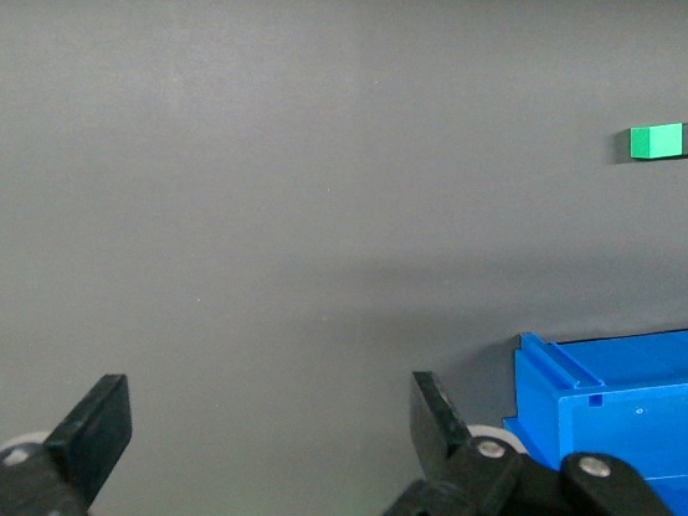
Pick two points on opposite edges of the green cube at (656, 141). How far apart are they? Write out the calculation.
Real size ≈ 3.6 cm
Opposite edges: (654, 125), (658, 157)
Apparent size = √((658 − 654)² + (157 − 125)²) = 32 px
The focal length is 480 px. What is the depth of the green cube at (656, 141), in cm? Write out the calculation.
Depth = focal length × real size ÷ apparent size = 480 × 3.6 ÷ 32 = 54.0 cm
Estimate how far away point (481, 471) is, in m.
0.098
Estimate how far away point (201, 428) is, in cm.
63.2
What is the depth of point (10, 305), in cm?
60.8
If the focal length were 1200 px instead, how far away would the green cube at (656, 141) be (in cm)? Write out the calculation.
Depth = focal length × real size ÷ apparent size = 1200 × 3.6 ÷ 32 = 135.0 cm
